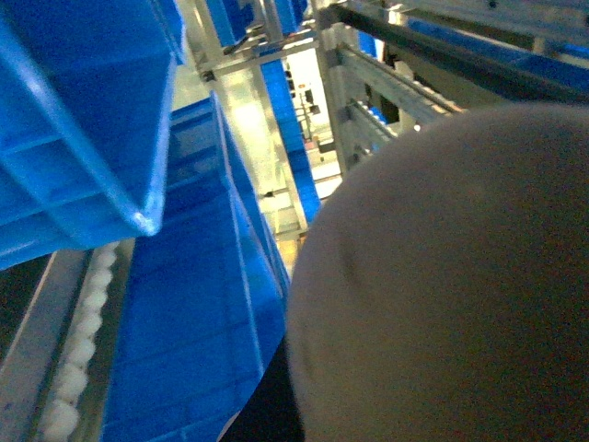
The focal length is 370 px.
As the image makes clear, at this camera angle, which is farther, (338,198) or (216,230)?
(216,230)

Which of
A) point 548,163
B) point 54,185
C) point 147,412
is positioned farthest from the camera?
point 147,412

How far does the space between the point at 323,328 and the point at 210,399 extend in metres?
0.336

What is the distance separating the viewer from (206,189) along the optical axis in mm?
648

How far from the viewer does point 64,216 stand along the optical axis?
16.0 centimetres

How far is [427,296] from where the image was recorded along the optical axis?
62 mm

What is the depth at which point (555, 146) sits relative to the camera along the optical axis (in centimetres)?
6.2

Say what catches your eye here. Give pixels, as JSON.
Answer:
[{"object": "tray", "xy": [184, 304]}]

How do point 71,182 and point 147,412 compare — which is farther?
point 147,412

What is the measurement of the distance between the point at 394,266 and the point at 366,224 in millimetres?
10

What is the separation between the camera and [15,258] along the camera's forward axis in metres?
0.176

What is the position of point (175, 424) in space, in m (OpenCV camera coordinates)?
(-0.121, 0.184, 0.349)

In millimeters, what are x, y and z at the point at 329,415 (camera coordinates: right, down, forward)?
(5, 35, 70)

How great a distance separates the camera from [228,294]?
45.8cm

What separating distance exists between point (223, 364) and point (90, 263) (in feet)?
0.661

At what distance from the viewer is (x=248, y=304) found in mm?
441

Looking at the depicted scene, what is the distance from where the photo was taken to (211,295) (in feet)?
1.517

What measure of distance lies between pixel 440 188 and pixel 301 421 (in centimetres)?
5.5
